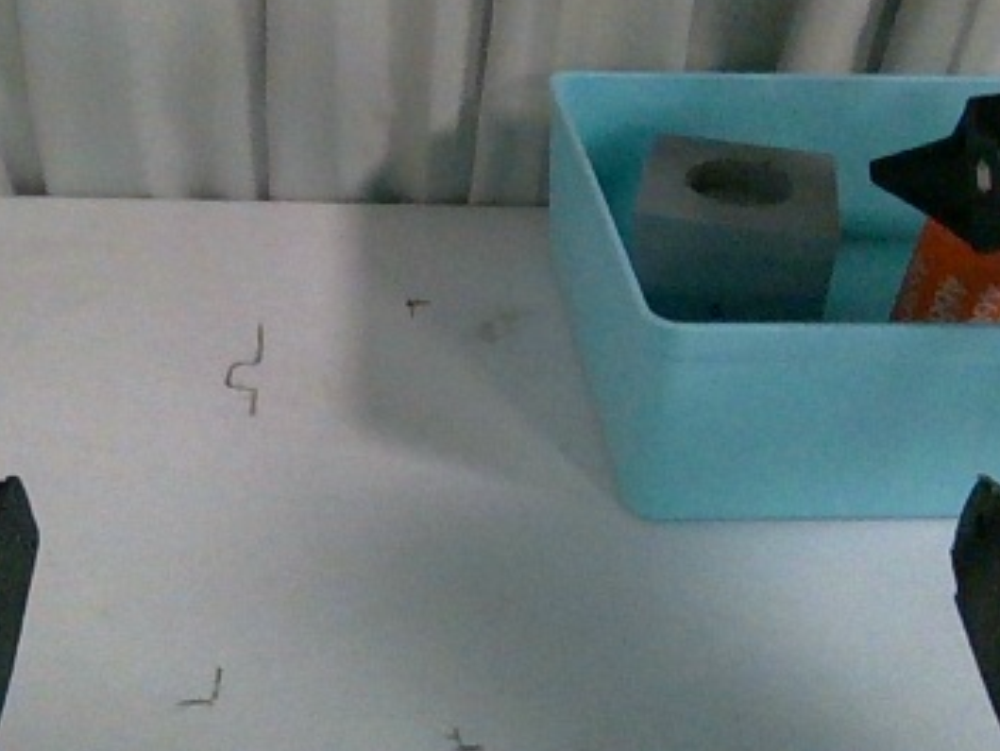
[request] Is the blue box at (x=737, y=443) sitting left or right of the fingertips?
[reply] right
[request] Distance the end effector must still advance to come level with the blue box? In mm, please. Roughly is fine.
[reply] 259 millimeters
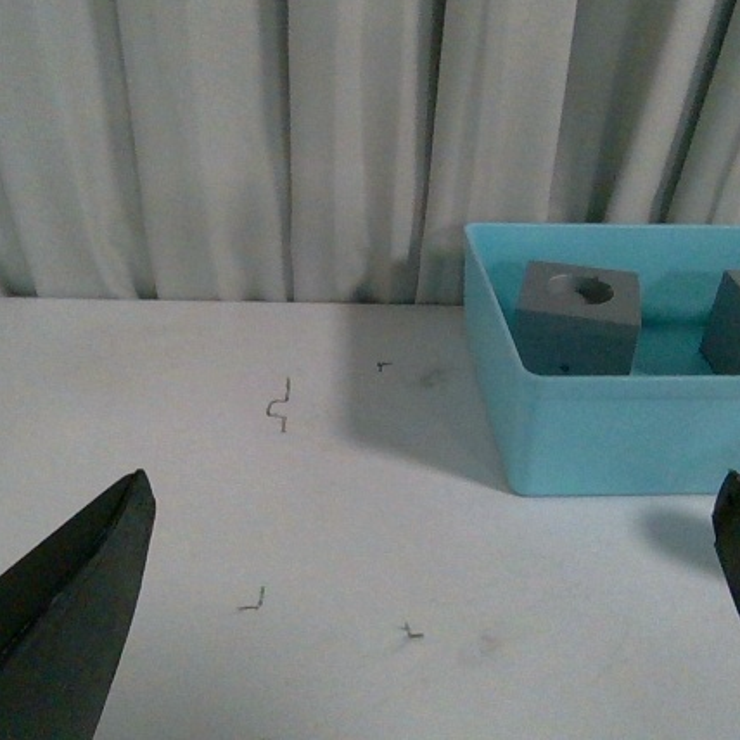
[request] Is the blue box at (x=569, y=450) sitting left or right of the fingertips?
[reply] right
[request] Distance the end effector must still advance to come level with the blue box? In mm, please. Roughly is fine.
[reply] 261 millimeters
